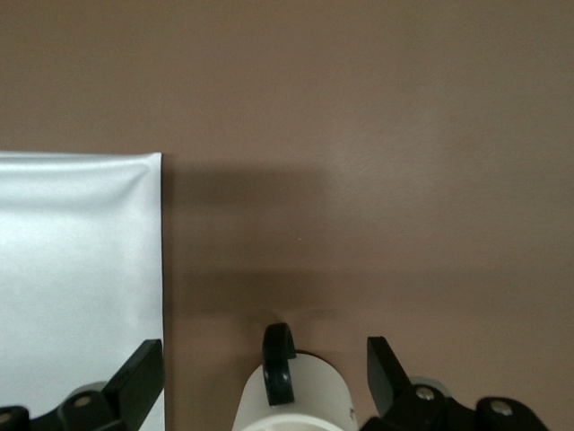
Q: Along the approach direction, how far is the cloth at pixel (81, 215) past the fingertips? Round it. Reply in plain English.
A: That'd be 13 cm.
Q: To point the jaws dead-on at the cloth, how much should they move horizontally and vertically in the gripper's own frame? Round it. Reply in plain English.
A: Move 16 cm to the left and 5 cm up.
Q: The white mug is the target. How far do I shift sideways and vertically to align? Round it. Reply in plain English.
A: I'd say 3 cm to the right and 7 cm down.
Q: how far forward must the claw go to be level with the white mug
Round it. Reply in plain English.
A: 5 cm or so.
